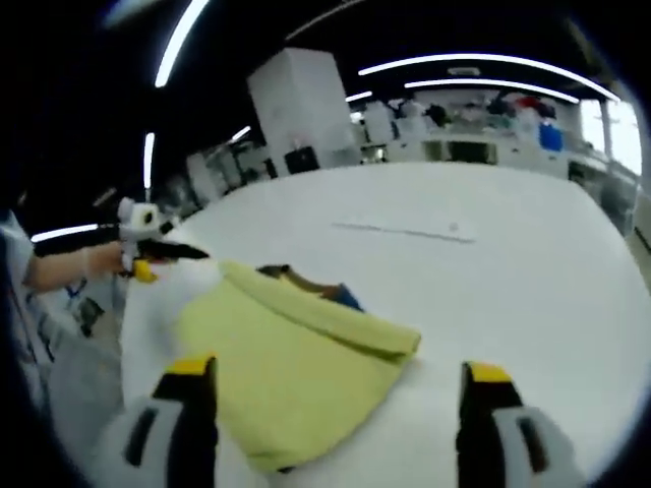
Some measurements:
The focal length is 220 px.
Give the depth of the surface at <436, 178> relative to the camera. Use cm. 58.6cm or so.
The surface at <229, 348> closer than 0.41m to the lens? Yes
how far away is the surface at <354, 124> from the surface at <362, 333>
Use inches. Roughly 105.8in.
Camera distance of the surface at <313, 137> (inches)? Approximately 95.5in.
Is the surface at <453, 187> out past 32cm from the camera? Yes
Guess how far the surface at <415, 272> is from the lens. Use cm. 27.0cm or so.
